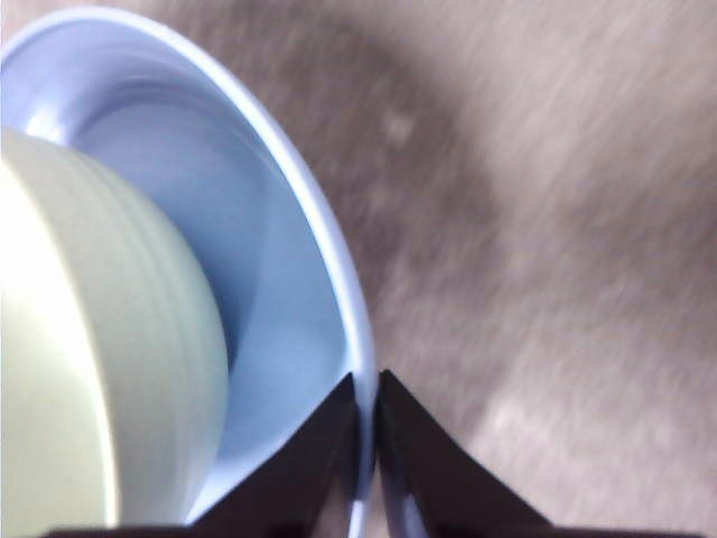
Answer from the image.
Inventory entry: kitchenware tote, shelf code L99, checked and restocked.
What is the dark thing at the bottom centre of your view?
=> Your gripper's fingers
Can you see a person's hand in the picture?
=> No
Depth-wise, the point at (697, 140) or the point at (447, 240): which comes first?
=> point at (697, 140)
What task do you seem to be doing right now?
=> Gripping a dish by its rim
Which has the larger depth value, the point at (216, 65) or the point at (459, 161)?
=> point at (459, 161)
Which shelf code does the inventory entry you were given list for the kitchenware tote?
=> The shelf code listed is L99.
So how far away from us is the spot near (280, 280) in this picture in meters? Number only.
=> 0.136
